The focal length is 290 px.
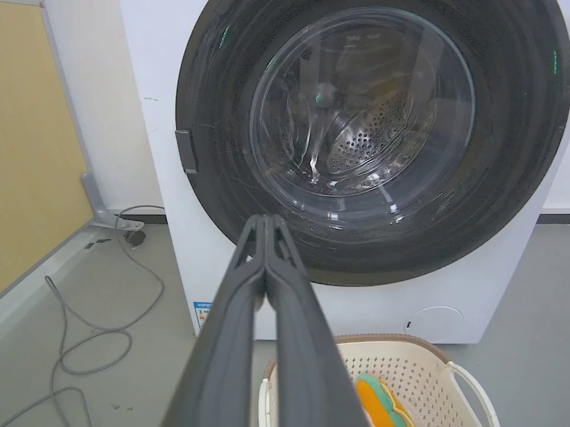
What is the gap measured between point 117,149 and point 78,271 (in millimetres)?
431

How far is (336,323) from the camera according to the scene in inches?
23.65

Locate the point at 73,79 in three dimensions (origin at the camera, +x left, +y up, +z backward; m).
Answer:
(0.673, 0.429, -0.871)

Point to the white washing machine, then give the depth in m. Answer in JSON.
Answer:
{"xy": [162, 137], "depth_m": 0.417}

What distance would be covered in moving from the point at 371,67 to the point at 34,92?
0.916 metres

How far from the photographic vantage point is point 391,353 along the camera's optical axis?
0.516 m

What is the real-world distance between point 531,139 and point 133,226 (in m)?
1.121

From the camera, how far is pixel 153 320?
73.5 cm

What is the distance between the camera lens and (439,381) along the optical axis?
1.547ft

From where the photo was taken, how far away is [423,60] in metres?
0.383

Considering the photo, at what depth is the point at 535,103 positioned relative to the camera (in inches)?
13.72

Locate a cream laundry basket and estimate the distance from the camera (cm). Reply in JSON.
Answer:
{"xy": [429, 362], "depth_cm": 48.5}

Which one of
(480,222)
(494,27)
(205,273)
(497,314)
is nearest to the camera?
(494,27)

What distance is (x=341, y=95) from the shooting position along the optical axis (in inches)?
16.89

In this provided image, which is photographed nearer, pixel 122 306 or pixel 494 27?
pixel 494 27

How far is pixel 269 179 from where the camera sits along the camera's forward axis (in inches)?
18.73

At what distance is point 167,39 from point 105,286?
2.523 feet

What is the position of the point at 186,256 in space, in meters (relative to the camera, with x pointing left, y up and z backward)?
(0.181, -0.079, -0.530)

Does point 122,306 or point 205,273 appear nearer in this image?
point 205,273
